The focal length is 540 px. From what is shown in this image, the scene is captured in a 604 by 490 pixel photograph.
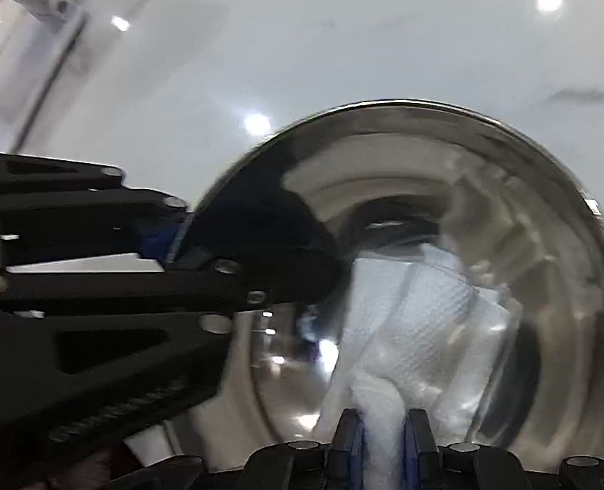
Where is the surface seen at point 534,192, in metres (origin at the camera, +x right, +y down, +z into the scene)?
(0.056, -0.014, 0.123)

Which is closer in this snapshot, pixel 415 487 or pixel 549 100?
pixel 415 487

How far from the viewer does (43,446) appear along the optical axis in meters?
0.083

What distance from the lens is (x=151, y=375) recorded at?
9.8cm

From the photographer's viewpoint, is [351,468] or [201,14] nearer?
[351,468]

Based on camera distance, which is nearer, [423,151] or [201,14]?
[423,151]

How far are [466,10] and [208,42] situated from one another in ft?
0.415

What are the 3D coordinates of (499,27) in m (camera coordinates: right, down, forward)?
(0.078, -0.092, 0.201)

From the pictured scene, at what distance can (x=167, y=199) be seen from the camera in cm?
16.2

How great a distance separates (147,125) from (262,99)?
6.5 cm

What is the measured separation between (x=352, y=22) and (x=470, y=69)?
0.195ft

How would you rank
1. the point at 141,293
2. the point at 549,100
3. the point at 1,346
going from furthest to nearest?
the point at 549,100 > the point at 141,293 > the point at 1,346

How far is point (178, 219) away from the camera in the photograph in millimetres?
158

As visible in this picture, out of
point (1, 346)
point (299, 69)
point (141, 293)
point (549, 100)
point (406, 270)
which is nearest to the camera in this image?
point (1, 346)

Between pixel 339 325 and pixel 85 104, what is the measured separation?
22.1 cm

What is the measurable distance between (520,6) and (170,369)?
0.643ft

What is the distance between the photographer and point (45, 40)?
313 millimetres

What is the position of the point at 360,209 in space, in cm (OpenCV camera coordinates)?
(1.6, -0.9, 14.5)

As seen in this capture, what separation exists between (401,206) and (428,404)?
0.053 metres

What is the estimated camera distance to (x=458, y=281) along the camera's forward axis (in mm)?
138

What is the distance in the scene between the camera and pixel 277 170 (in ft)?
0.452

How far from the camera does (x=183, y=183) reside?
24.5cm

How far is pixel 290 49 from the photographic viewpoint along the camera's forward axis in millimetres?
238
